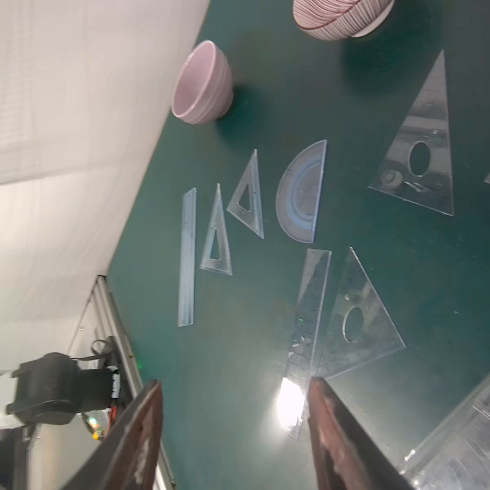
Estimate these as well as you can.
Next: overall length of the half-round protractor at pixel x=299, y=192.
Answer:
9.7 centimetres.
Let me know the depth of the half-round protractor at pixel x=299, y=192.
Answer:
30.5 centimetres.
